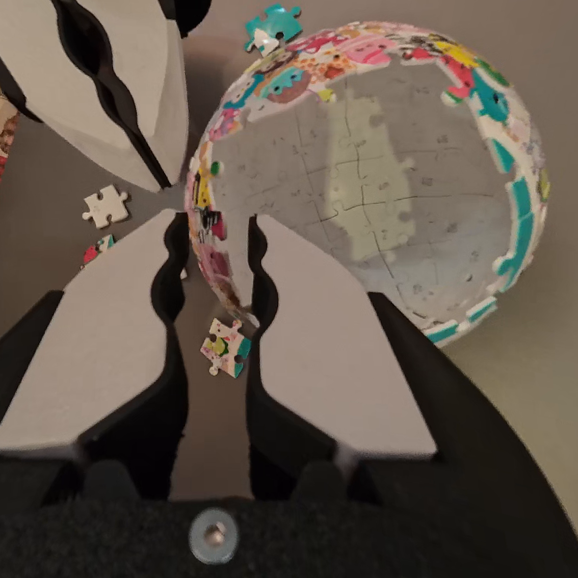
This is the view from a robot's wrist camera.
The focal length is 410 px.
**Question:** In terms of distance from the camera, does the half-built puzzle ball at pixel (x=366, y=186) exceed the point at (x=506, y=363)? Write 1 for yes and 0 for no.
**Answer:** 0

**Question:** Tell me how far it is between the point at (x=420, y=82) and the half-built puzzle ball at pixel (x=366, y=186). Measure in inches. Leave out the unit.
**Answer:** 1.2

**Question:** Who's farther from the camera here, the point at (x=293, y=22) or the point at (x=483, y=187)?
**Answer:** point at (x=293, y=22)

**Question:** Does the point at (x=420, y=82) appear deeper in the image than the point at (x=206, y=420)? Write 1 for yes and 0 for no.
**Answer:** 0

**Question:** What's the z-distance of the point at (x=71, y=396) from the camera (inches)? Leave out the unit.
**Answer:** 2.6

